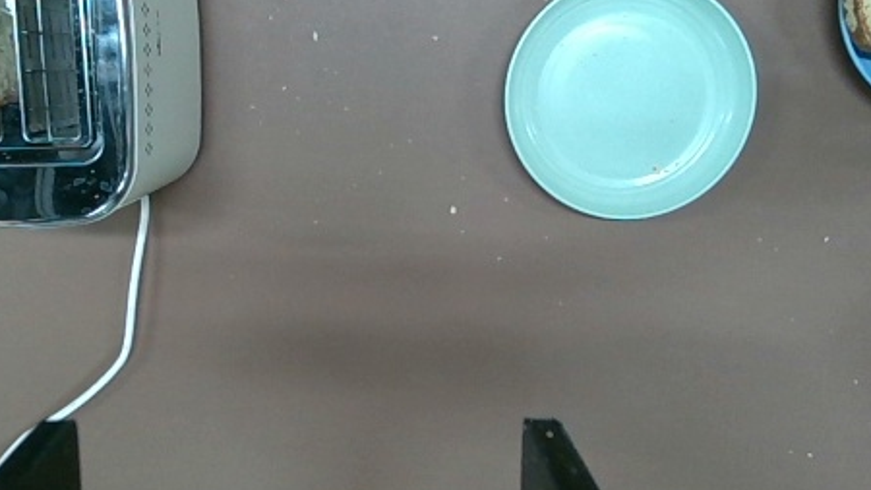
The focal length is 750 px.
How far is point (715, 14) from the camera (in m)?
0.58
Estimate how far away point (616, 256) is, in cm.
63.5
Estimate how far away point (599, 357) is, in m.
0.65
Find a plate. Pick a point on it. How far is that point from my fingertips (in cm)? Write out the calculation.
Where the fingertips would meet: pixel (304, 435), depth ≈ 16.4 cm
Plate: pixel (630, 93), depth ≈ 61.0 cm
Forward = object depth − fingertip depth = 61.0 − 16.4 = 44.6 cm
Right of the fingertips ≈ 23.7 cm
Down from the fingertips ≈ -10.9 cm
Distance = √(forward² + right² + down²) = √(44.6² + 23.7² + (-10.9)²) = 51.7 cm
